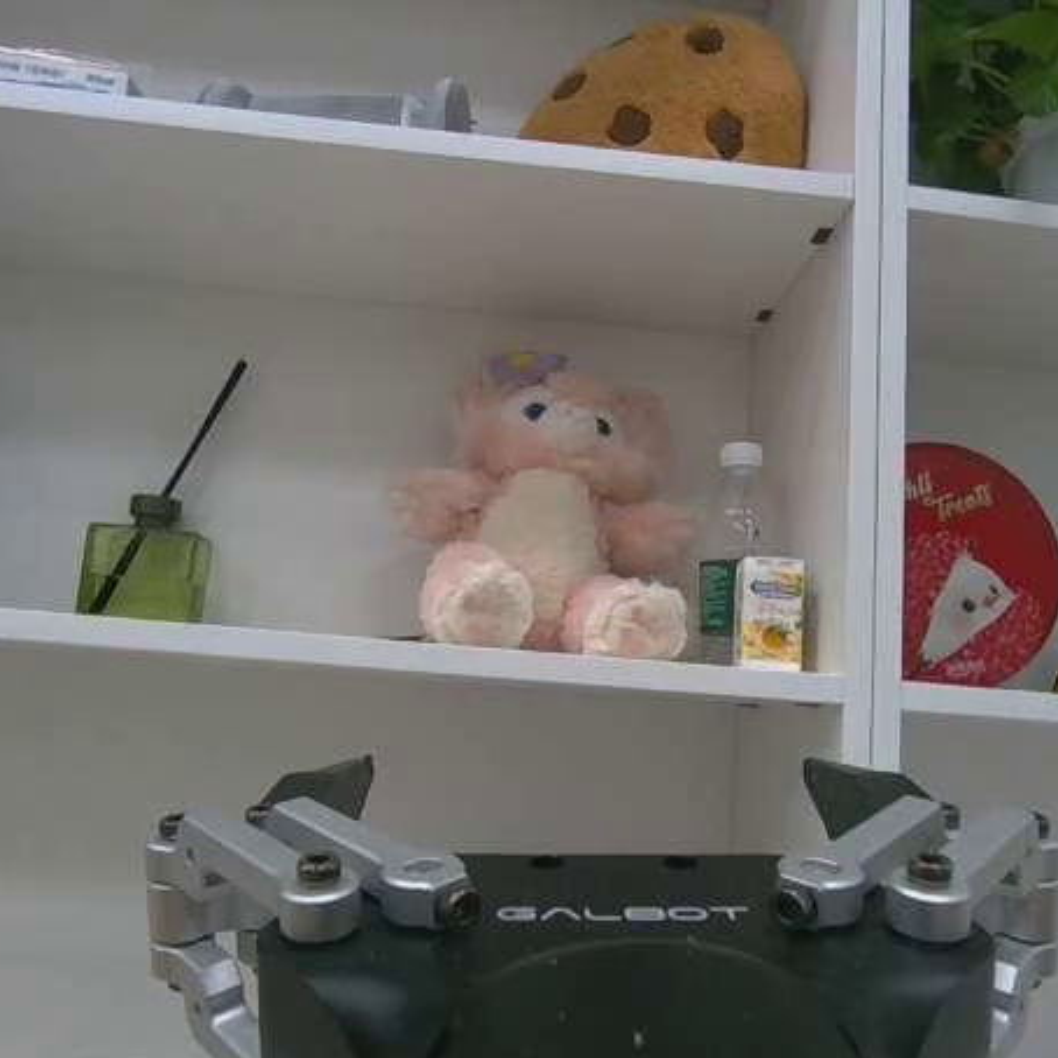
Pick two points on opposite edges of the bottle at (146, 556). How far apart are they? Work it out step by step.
Physical size ≈ 10.0 cm
Edges: (85, 549), (210, 564)
Size in pixels = √((210 − 85)² + (564 − 549)²) = 126 px
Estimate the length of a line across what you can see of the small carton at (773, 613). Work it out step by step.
Physical size ≈ 4.5 cm
Edges: (738, 612), (806, 614)
Size in pixels = √((806 − 738)² + (614 − 612)²) = 68 px
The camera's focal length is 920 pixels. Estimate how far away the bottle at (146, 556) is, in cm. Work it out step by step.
Depth = focal length × physical size ÷ size in pixels = 920 × 10.0 ÷ 126 = 73.0 cm
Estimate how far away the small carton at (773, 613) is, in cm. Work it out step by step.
Depth = focal length × physical size ÷ size in pixels = 920 × 4.5 ÷ 68 = 60.9 cm
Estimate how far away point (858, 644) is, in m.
0.57
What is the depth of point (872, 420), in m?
0.60
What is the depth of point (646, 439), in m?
0.77
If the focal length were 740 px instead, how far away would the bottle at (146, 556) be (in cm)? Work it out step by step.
Depth = focal length × physical size ÷ size in pixels = 740 × 10.0 ÷ 126 = 58.7 cm
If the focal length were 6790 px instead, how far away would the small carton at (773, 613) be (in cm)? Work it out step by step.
Depth = focal length × physical size ÷ size in pixels = 6790 × 4.5 ÷ 68 = 449.3 cm
